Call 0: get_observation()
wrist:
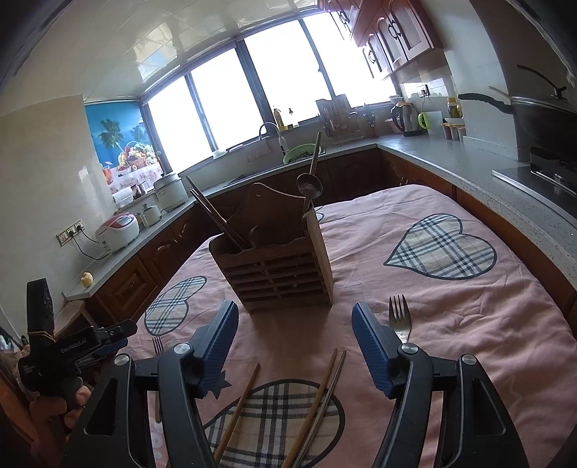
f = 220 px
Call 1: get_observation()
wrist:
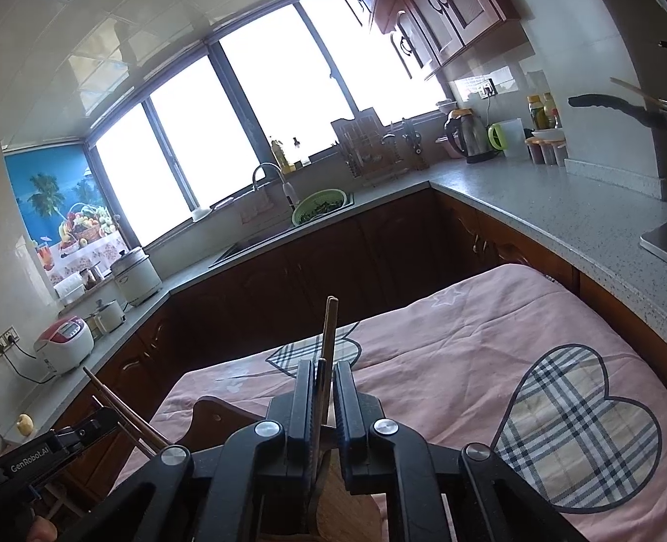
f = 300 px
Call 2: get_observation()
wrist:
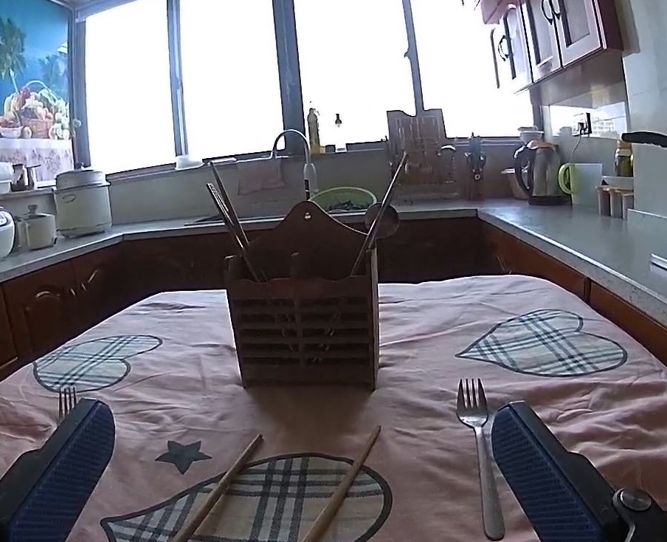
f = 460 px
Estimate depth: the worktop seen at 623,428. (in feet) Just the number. 1.0
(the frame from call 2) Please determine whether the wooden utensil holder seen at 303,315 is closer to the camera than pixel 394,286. Yes.
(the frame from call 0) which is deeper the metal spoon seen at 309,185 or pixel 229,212 pixel 229,212
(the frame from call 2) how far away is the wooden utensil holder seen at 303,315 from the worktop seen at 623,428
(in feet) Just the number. 1.0
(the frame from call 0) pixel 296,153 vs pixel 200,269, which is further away pixel 296,153
